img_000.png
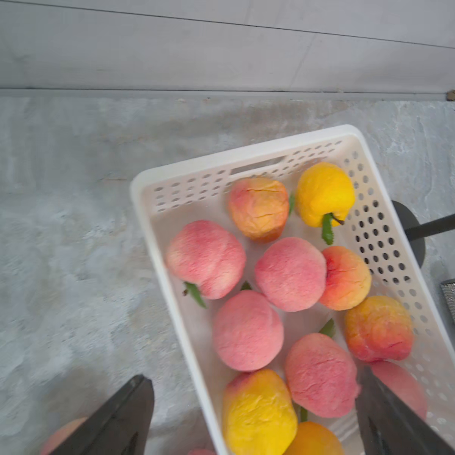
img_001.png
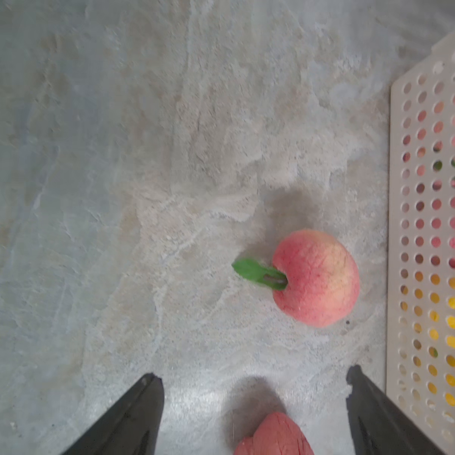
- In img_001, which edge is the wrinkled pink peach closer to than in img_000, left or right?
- Right.
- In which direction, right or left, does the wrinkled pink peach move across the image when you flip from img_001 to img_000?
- Left.
